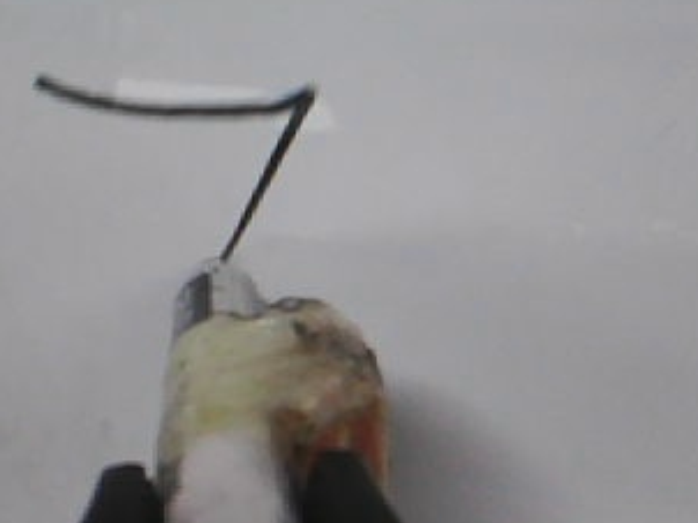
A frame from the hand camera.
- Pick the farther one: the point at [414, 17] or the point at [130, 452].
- The point at [130, 452].
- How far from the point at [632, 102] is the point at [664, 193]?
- 14 mm.
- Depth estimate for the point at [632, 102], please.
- 169 mm.
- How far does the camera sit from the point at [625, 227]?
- 172 mm.
